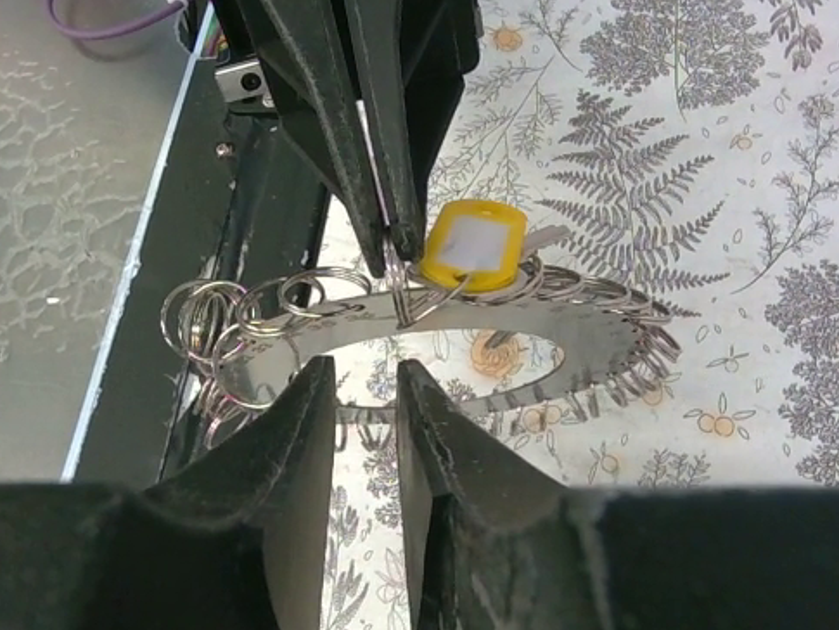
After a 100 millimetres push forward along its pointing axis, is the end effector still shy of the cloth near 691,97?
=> Yes.
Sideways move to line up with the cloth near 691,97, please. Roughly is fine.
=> Looks like 19 centimetres right.
